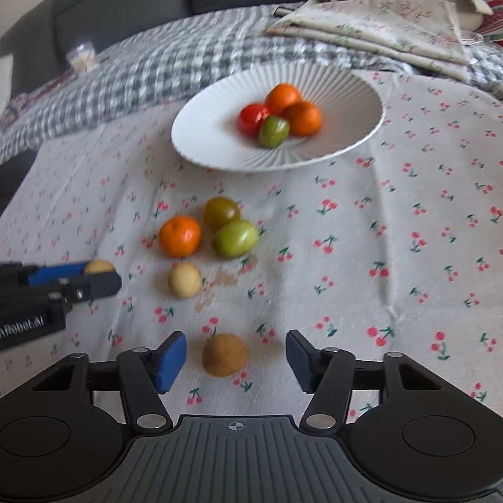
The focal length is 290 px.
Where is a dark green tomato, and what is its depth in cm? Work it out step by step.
Position in the image: (221, 212)
Edges: (203, 220), (236, 203)
Apparent size = sqrt((236 - 203)^2 + (220 - 203)^2) = 37 px
True size: about 3.0 cm
Depth = focal length * true size / apparent size = 290 * 3.0 / 37 = 23.5 cm
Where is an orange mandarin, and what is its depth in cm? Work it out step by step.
Position in the image: (180, 236)
Edges: (157, 237), (202, 237)
Apparent size = 202 - 157 = 45 px
True size: about 3.7 cm
Depth = focal length * true size / apparent size = 290 * 3.7 / 45 = 23.8 cm
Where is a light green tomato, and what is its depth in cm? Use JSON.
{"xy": [235, 239], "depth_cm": 20.8}
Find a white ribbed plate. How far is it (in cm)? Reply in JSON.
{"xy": [213, 128], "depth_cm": 28.7}
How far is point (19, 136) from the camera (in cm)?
50.9
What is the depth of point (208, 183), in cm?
27.4
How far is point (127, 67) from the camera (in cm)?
40.3
